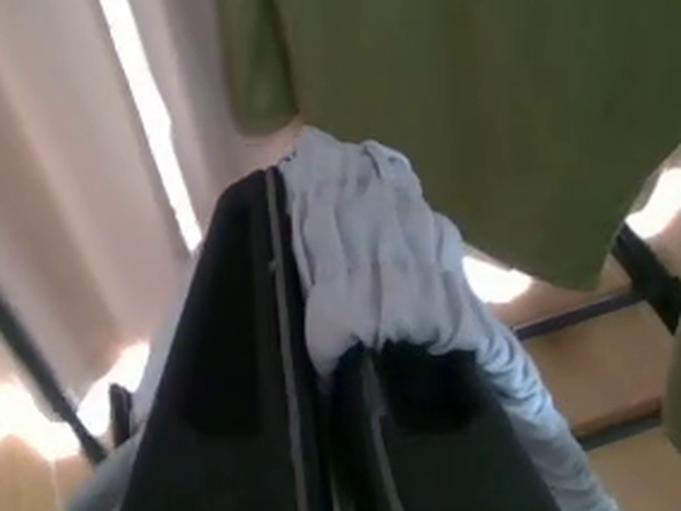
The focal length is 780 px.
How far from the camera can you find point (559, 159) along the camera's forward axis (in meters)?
0.570

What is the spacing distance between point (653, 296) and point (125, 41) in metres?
0.782

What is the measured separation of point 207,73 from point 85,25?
0.451 feet

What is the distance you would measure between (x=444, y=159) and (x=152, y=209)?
0.289m

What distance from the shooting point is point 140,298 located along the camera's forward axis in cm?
87.2

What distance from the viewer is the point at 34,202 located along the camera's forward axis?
708 mm

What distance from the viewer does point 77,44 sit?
0.584m

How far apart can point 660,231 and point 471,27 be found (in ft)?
2.306

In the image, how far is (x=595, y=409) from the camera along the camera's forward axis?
1.024 meters

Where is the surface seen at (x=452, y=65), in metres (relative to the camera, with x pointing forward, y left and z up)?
(0.569, -0.078, 0.136)

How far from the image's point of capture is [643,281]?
1.096 metres

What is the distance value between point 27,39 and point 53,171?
147 mm

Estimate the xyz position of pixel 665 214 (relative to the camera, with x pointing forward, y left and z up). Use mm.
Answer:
(1154, -447, 59)

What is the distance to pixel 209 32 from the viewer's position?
0.666 m

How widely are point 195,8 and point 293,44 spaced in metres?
0.087

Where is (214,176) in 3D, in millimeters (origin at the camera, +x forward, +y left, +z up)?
(781, 128, 81)

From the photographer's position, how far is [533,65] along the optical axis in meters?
0.523

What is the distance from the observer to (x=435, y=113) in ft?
2.023
